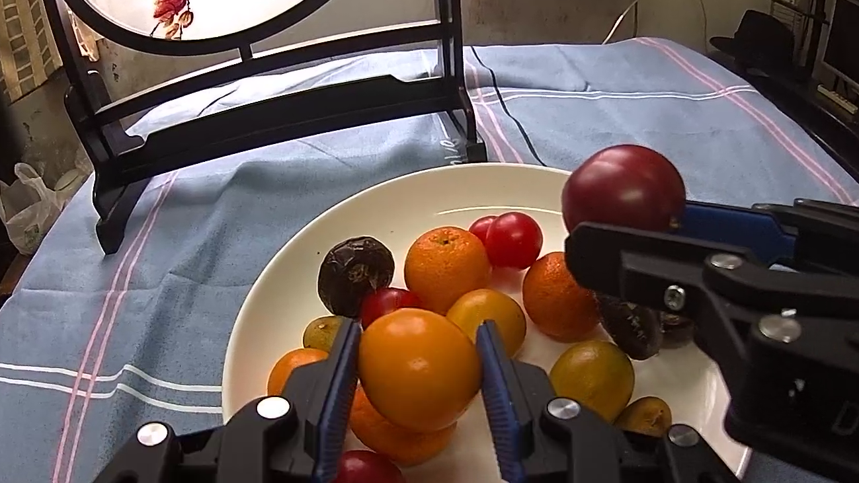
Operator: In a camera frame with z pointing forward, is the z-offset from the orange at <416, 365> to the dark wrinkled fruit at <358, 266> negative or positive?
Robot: positive
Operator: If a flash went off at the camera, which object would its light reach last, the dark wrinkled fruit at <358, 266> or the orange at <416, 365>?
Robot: the dark wrinkled fruit
